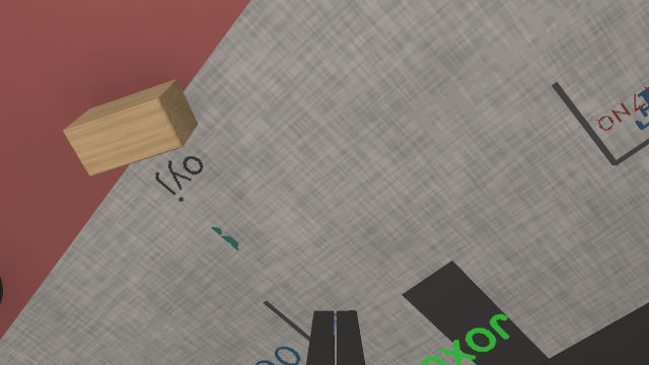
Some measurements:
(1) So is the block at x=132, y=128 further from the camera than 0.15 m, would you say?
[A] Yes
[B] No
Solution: A
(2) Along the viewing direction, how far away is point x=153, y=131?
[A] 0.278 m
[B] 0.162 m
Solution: A
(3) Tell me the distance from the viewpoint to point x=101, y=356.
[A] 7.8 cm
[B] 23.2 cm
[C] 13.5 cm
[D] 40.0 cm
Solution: D
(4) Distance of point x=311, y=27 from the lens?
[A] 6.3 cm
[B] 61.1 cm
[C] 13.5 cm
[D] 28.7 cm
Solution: D
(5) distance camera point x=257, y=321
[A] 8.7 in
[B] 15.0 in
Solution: B
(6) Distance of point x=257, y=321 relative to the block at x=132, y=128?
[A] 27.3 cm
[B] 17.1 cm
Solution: B
